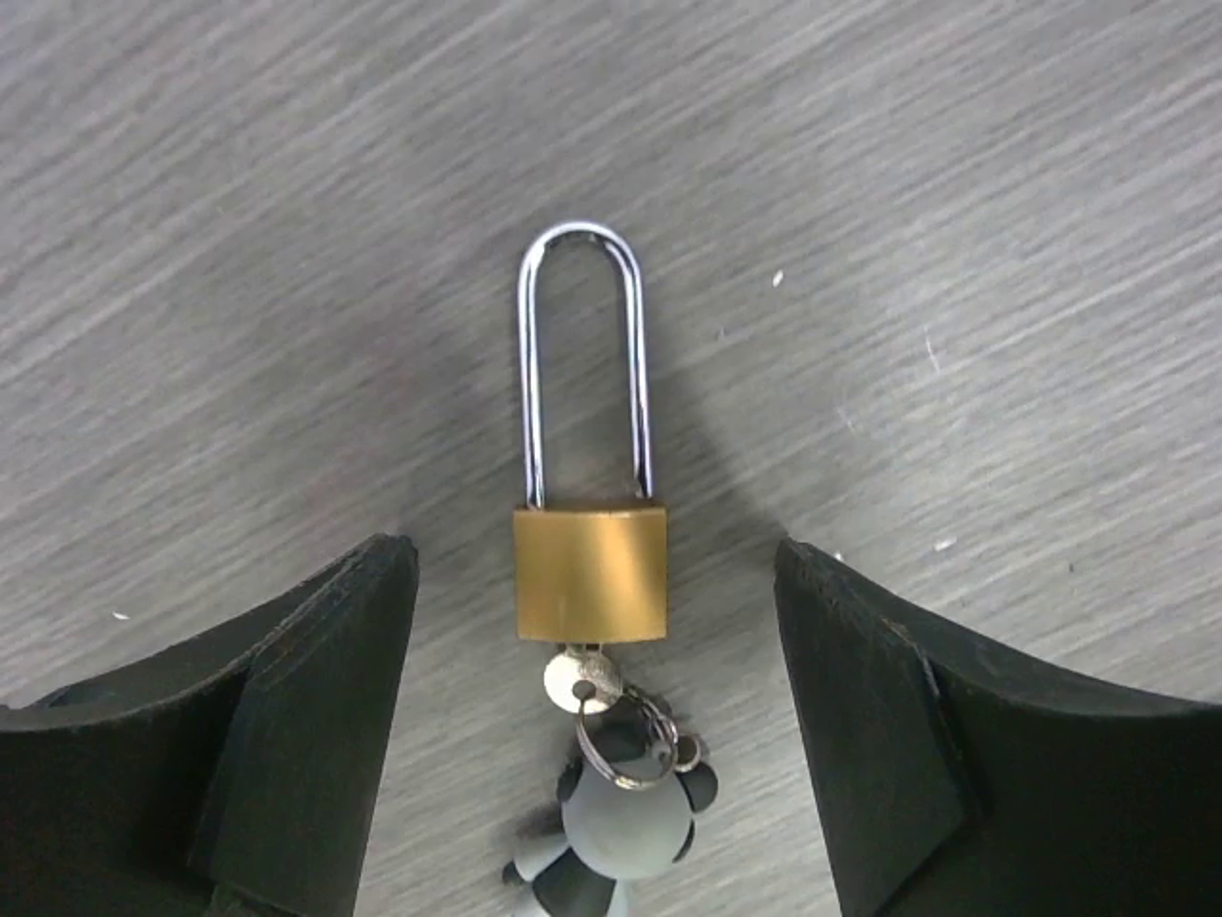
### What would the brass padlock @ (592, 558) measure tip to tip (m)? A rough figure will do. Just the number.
0.08

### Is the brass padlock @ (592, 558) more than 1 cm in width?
Yep.

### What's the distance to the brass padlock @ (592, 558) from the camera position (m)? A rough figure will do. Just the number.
0.14

